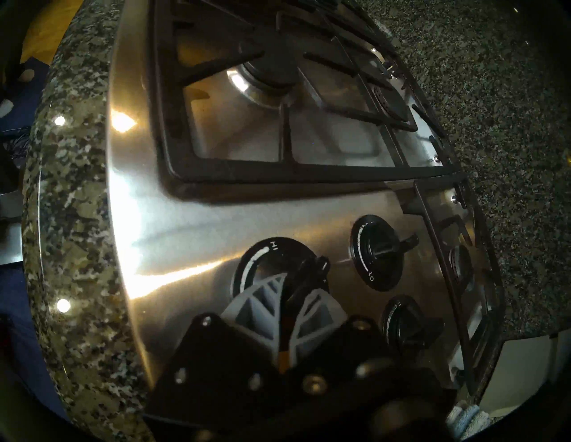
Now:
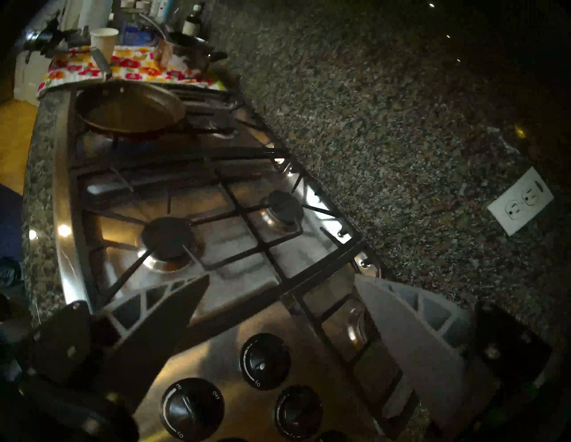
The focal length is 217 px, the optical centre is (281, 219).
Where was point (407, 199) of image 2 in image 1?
[516, 143]
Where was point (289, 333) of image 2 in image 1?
[401, 231]
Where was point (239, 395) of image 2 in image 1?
[346, 285]
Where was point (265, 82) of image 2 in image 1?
out of view
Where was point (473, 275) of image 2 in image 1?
[552, 245]
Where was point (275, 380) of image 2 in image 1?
[387, 282]
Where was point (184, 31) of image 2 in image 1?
out of view
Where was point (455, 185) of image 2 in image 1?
[560, 146]
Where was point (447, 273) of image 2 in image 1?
[530, 237]
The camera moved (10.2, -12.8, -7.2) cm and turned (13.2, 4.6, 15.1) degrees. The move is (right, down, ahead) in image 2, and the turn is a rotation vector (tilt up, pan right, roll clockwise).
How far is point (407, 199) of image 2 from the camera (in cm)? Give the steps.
Match in image 1: (516, 143)
Lens distortion: too large to triangulate
Depth ≈ 44.5 cm
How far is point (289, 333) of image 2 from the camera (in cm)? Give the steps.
Match in image 1: (401, 231)
Lens distortion: small
Corrected for the turn = (401, 231) rotated by (-13.2, -4.6, -15.1) degrees = (387, 251)
Shift in x = 387 − 289 = 98 px
Pixels from centre = 387 − 281 = 106 px
Depth = (focal length × move right − pixels from centre × move ahead) ÷ shift = (217 × 10.2 − 106 × (-7.2)) ÷ 98 = (2213.4 − (-763.2)) ÷ 98 = 2976.6 ÷ 98 = 30.4 cm
